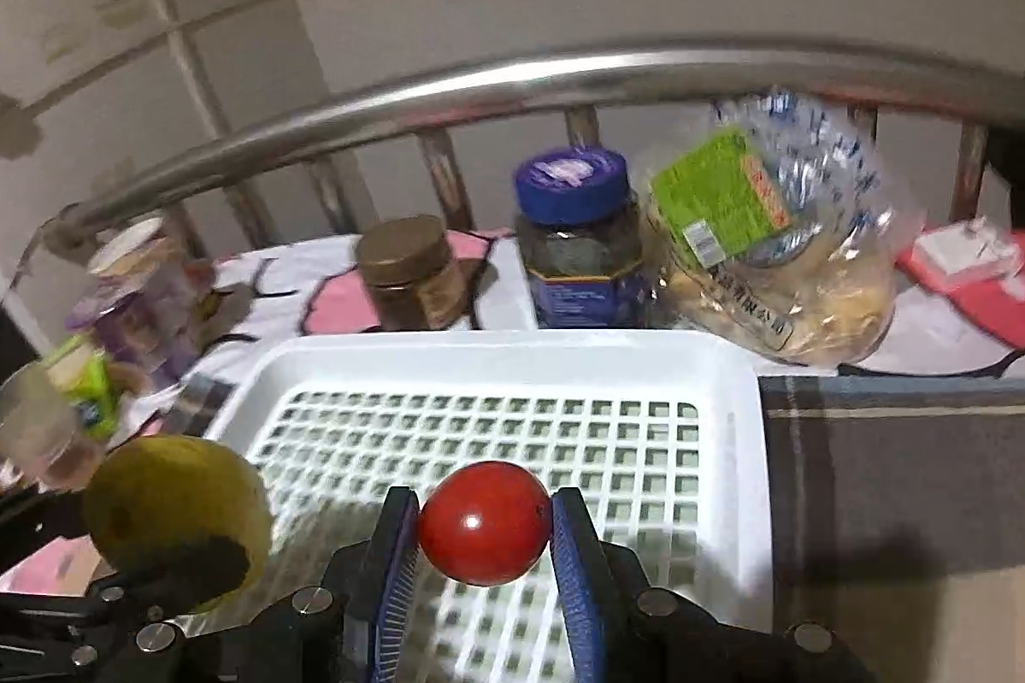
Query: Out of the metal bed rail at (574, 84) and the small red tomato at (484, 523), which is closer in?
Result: The small red tomato, by the look of it.
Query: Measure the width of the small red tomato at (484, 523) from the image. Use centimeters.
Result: 2.9cm or so.
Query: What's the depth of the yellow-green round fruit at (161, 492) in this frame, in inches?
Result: Its depth is about 6.1in.
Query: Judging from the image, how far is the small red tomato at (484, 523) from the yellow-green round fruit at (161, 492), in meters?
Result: Close to 0.121m.
